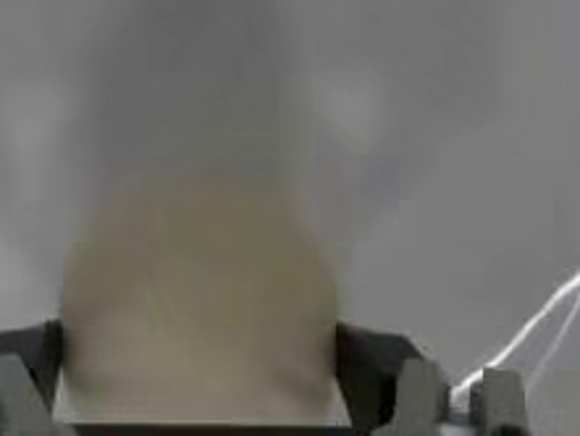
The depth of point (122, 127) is 26 cm.
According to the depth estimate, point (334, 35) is 27 cm from the camera.
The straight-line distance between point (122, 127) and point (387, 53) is 9 cm.
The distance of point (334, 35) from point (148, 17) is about 6 cm.
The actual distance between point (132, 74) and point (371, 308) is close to 11 cm.
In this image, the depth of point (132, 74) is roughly 25 cm.
